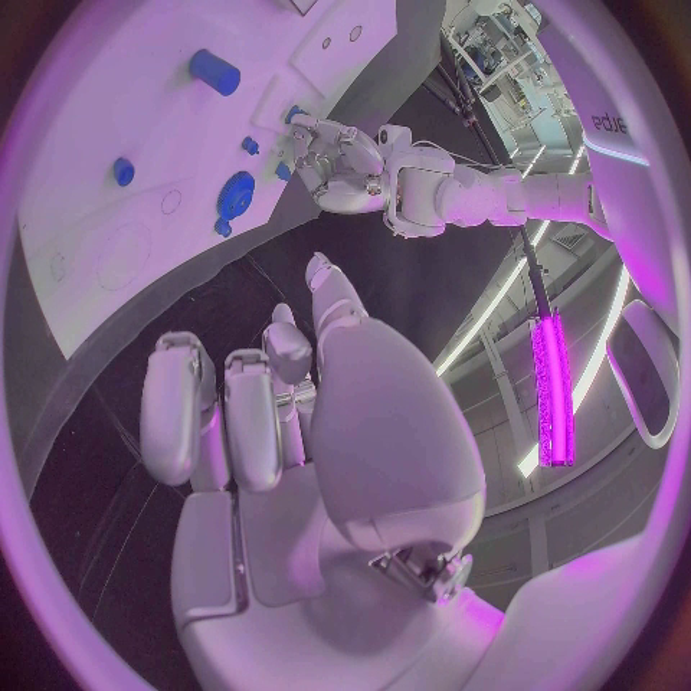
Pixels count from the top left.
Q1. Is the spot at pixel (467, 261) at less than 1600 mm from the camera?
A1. yes

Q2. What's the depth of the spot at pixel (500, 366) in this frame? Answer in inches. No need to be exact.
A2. Maybe 80 in.

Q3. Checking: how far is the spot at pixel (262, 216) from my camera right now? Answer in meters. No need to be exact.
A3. I'd say 0.35 m.

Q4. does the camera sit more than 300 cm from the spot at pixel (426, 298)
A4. no

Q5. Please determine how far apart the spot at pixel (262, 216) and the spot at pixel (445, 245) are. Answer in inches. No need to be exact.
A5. 43 in

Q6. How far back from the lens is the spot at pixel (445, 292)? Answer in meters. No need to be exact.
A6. 1.16 m or so.

